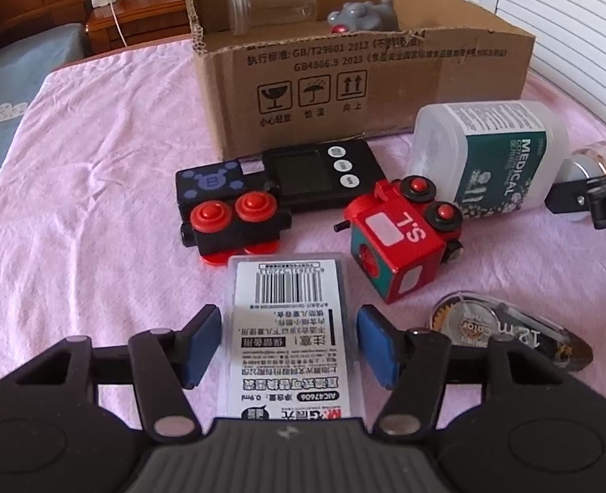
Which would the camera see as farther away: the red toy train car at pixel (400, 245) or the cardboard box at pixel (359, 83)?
The cardboard box.

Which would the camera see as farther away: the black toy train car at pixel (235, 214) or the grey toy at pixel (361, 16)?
The grey toy.

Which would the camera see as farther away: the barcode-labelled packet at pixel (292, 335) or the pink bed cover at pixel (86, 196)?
The pink bed cover.

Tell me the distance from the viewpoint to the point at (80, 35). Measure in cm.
Roughly 71.2 centimetres.

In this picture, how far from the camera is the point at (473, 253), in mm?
Roughly 193 millimetres.

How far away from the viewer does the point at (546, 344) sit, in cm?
Roughly 14.6 centimetres.

